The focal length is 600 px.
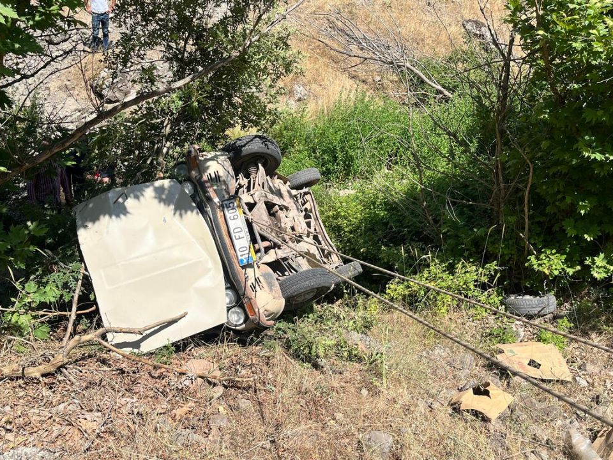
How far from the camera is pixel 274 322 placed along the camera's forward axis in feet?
17.1

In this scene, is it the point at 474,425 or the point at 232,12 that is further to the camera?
the point at 232,12

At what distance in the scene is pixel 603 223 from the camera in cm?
554

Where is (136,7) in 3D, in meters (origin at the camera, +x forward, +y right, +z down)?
(6.80, -1.95, -2.55)

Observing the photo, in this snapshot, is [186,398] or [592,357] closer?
[186,398]

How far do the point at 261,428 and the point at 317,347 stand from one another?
1.01 m

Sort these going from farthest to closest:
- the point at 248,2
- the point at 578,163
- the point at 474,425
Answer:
1. the point at 248,2
2. the point at 578,163
3. the point at 474,425

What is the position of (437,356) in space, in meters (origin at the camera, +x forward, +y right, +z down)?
(5.40, 1.16, 1.12)

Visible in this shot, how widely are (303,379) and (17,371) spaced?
2.19 m

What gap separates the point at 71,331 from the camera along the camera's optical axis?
16.2 feet

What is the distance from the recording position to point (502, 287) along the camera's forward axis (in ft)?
20.5

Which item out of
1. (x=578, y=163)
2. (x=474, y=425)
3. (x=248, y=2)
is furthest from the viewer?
(x=248, y=2)

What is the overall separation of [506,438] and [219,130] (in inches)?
182

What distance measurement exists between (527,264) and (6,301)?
15.8 ft

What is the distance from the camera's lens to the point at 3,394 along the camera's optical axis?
169 inches

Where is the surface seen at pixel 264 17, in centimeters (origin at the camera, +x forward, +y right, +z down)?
(711, -50, -252)

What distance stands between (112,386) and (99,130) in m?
3.15

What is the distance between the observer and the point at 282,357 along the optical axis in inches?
199

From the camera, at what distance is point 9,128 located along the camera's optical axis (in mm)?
5309

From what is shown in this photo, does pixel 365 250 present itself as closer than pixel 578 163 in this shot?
No

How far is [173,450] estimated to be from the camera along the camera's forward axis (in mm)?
3984

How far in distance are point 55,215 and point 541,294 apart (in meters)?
4.75

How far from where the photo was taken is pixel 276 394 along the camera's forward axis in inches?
183
